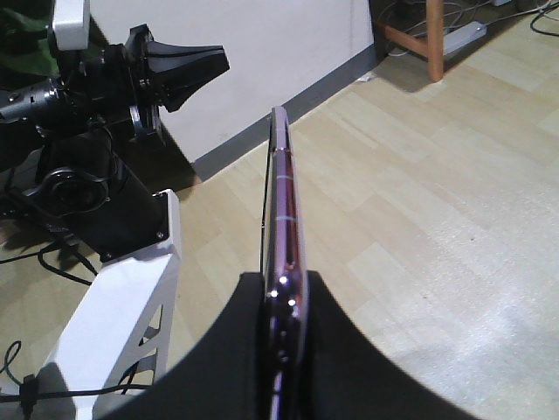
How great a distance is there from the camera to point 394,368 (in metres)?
0.074

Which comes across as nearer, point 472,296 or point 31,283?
point 472,296

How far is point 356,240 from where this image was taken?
136.4cm

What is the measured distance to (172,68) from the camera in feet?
1.313

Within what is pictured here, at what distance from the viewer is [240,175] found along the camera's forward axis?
1.701 meters

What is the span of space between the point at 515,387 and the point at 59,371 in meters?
0.979

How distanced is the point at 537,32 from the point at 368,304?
131.5cm

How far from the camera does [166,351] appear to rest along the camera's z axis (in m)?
0.522

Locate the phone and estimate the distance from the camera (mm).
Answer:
(284, 211), 123 mm

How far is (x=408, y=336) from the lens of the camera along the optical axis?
114.1cm

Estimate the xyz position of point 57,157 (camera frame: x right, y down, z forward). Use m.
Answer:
(-0.207, -0.036, 0.402)

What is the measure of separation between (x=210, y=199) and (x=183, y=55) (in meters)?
1.282

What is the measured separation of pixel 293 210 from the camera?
12.5 centimetres

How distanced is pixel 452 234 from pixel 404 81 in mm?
750

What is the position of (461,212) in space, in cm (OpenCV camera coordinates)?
(55.1, 4.7, 132.1)

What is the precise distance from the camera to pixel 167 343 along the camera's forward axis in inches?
20.69

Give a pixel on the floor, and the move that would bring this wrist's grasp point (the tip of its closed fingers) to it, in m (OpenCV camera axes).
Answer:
[472, 288], offset (0.515, 0.217, 1.049)

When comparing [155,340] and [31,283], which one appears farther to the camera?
[31,283]

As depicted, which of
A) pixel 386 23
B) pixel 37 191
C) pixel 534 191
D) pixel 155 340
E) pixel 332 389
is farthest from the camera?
pixel 386 23
